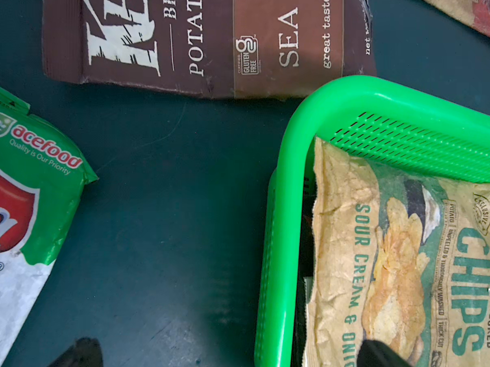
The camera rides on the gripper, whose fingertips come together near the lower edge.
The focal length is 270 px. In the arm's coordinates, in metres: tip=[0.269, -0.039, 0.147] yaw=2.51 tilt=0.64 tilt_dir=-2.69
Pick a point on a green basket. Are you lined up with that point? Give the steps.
Green basket: pixel (393, 124)
Going straight down, the gripper lands at: (174, 281)
Offset right in the picture: about 0.150 m
Offset up in the picture: about 0.113 m
Picture right, in the arm's axes = (cos(yaw), sin(yaw)) = (cos(2.51), sin(2.51)) = (-0.807, 0.590)
Picture up, in the arm's axes = (-sin(yaw), cos(yaw)) = (-0.590, -0.807)
Move = offset right * picture right + offset up * picture up = 0.150 * (-0.807, 0.590) + 0.113 * (-0.590, -0.807) = (-0.188, -0.003) m
New position = tip + move = (0.269, -0.039) + (-0.188, -0.003) = (0.081, -0.042) m
Distance to move = sqrt((-0.188)^2 + (-0.003)^2) = 0.188 m
Lined up (within 0.02 m)? 0.188 >= 0.02, so no
